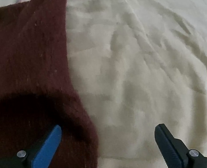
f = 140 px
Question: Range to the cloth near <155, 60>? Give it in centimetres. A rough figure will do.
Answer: I'd say 15 cm.

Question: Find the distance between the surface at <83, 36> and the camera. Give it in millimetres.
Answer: It's roughly 168 mm from the lens.

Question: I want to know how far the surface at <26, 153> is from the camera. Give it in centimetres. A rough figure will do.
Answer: Somewhere near 7 cm.

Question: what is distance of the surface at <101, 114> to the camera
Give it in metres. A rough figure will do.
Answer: Around 0.14 m.

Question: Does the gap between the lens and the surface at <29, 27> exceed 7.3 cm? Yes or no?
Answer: Yes.

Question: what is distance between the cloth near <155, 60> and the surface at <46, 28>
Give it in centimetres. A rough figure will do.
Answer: Somewhere around 14 cm.

